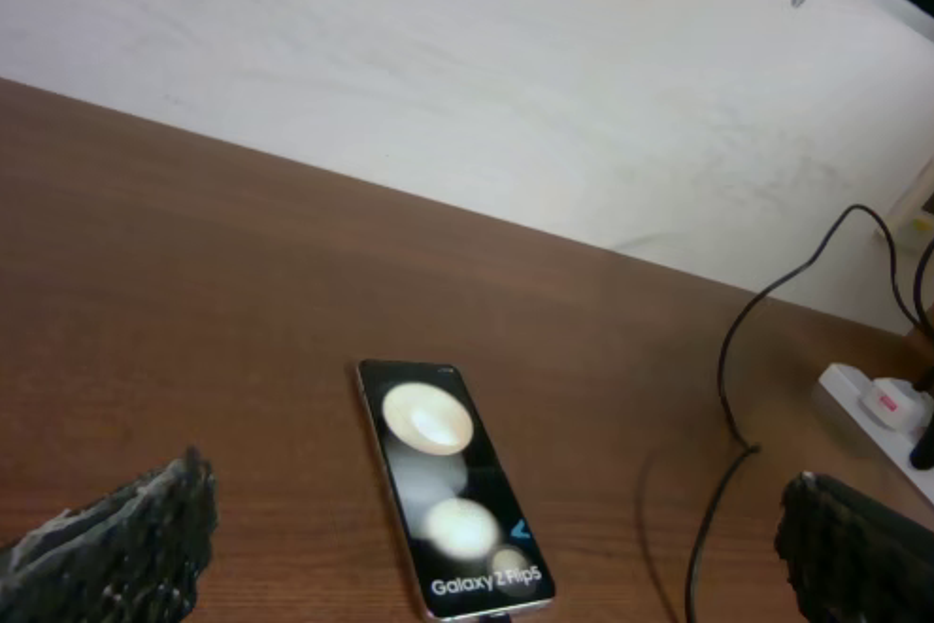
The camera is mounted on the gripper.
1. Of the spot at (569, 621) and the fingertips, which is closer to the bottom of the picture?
The spot at (569, 621)
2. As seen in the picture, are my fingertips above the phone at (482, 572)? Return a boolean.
True
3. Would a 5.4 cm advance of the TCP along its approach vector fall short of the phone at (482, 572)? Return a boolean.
True
